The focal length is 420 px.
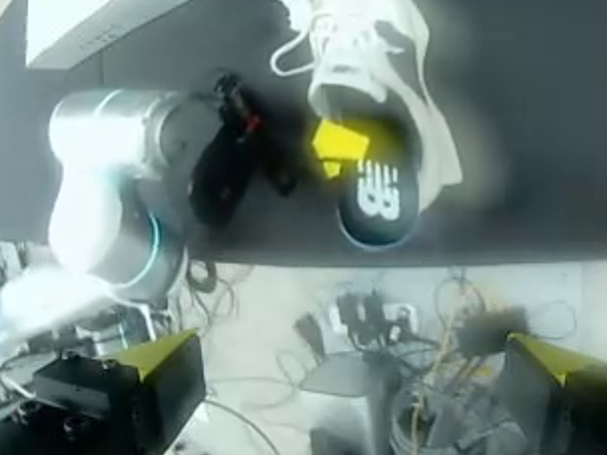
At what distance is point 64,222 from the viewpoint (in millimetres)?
369

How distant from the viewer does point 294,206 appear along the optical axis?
0.511 meters

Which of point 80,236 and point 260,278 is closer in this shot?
point 80,236

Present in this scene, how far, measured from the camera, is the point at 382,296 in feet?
3.932

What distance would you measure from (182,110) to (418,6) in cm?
25.8

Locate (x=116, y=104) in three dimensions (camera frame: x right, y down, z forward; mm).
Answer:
(-194, -119, 389)

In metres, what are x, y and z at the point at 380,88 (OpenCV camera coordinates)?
(0.060, -0.111, 0.322)

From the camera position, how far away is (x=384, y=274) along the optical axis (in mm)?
1182

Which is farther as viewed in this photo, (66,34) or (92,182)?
(66,34)

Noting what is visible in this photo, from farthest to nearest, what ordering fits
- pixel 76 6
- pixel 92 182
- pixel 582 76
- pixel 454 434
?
pixel 454 434 > pixel 76 6 > pixel 92 182 > pixel 582 76

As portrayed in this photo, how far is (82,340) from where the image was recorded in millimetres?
1788

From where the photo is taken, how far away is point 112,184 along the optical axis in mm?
386

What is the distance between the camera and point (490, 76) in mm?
362

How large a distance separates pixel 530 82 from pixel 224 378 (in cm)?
180.8

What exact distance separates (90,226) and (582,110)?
0.475 meters

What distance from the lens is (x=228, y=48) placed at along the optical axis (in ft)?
1.672

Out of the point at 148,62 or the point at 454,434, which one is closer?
the point at 148,62

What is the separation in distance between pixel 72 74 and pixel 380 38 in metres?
0.669

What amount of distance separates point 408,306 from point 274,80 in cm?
85.6

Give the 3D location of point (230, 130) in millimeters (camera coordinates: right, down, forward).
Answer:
(-60, -77, 333)

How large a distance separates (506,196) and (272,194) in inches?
10.90

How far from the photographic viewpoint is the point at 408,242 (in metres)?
0.447

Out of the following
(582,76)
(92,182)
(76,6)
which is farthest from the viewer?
(76,6)
